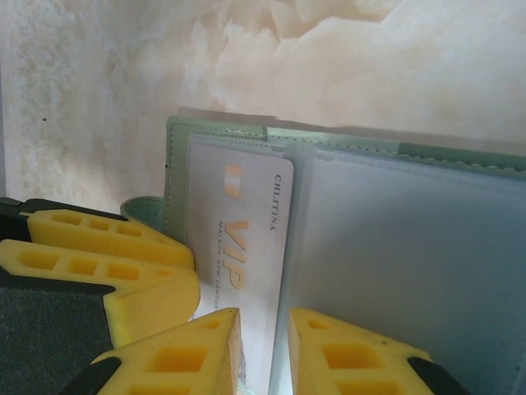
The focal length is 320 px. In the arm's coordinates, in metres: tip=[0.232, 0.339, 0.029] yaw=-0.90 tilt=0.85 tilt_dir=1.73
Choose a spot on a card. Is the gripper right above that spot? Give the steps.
Card: pixel (240, 191)
Going straight down, the gripper lands at: (294, 309)
Error right in the picture: about -0.024 m
Error up in the picture: about 0.037 m
Picture right, in the arm's axes = (cos(yaw), sin(yaw)) = (cos(-0.90), sin(-0.90)) = (0.622, -0.783)
Picture up, in the arm's axes = (-sin(yaw), cos(yaw)) = (0.783, 0.622)
Move = error right * picture right + error up * picture up = -0.024 * (0.622, -0.783) + 0.037 * (0.783, 0.622) = (0.014, 0.042) m
Goal = tip + move = (0.232, 0.339) + (0.014, 0.042) = (0.246, 0.381) m
Distance to move = sqrt(0.014^2 + 0.042^2) = 0.044 m
Lined up (within 0.02 m)? 0.044 >= 0.02, so no
